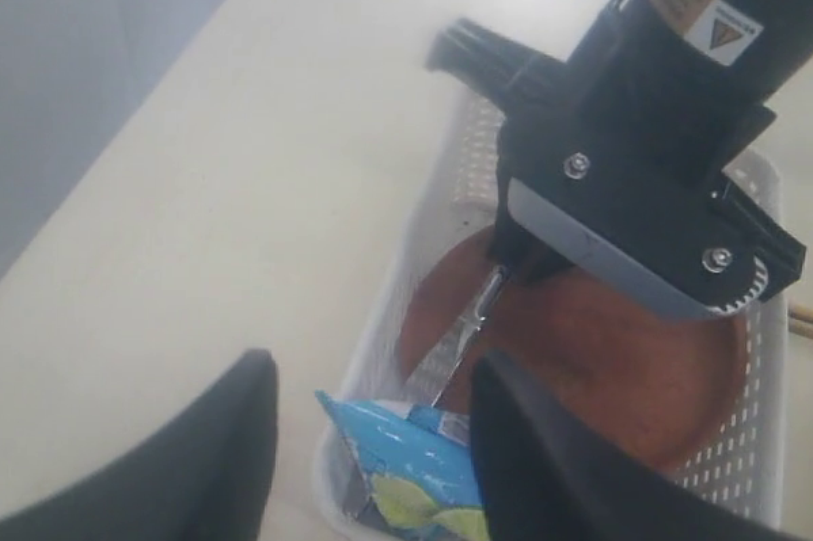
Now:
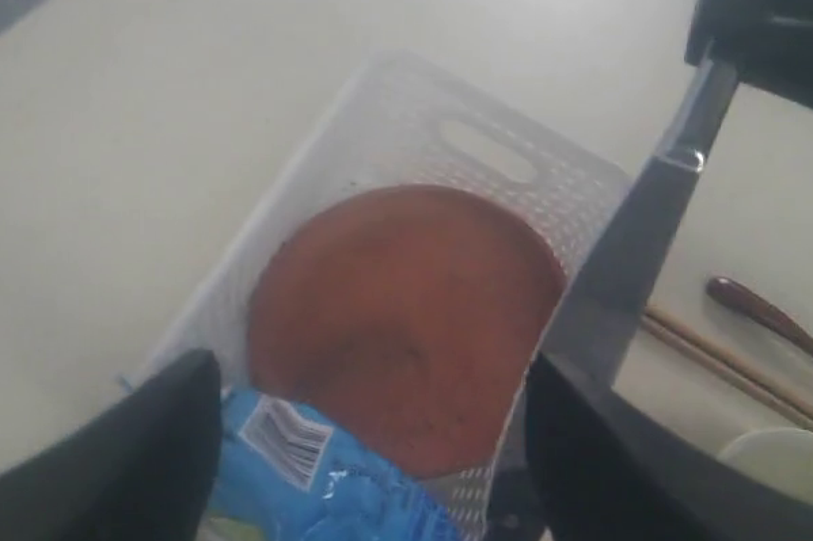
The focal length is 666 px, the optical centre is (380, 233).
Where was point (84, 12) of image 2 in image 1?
[144, 154]
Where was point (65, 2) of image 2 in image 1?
[124, 149]
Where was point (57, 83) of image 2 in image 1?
[133, 224]
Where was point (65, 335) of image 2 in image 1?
hidden
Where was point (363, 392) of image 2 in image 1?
hidden
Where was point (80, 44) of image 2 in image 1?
[146, 183]
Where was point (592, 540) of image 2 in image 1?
on the gripper
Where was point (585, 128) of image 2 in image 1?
hidden
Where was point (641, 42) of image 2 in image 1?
hidden
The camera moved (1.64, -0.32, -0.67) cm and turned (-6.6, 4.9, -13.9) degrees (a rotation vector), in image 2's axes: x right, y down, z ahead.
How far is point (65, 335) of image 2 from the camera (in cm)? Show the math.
Match in image 1: hidden, so can't triangulate
Depth by eye ≈ 32.7 cm
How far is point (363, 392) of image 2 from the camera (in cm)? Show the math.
Match in image 1: hidden, so can't triangulate
Depth by eye ≈ 30.5 cm
